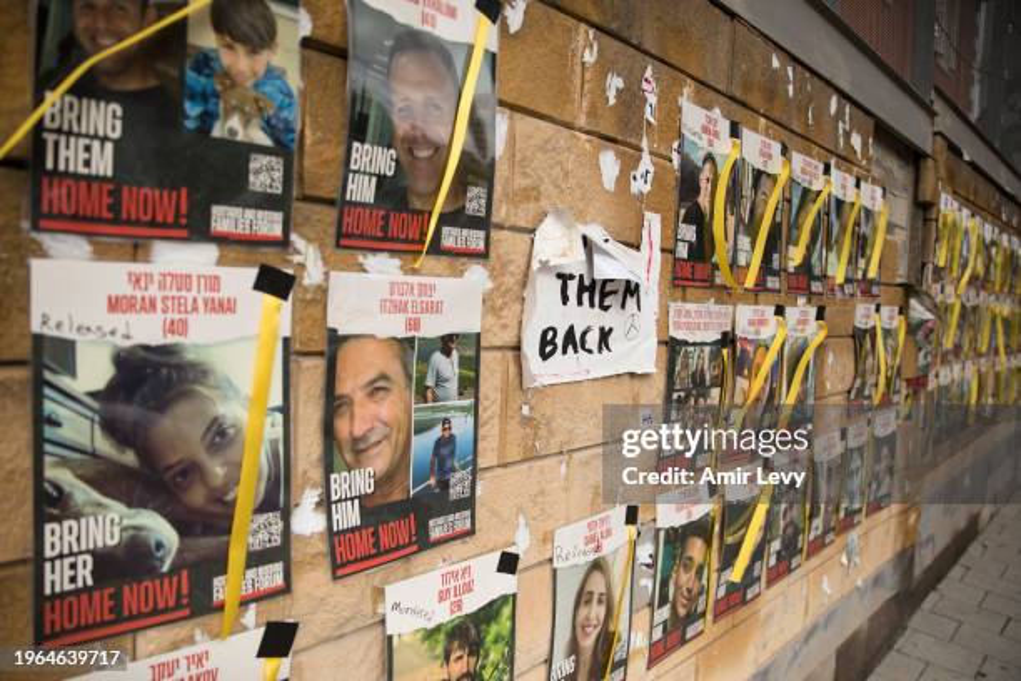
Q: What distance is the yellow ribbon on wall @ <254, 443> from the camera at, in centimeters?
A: 111.7 cm
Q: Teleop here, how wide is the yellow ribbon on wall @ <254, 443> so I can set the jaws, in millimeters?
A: 20 mm
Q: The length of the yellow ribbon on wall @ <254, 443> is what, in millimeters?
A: 450 mm
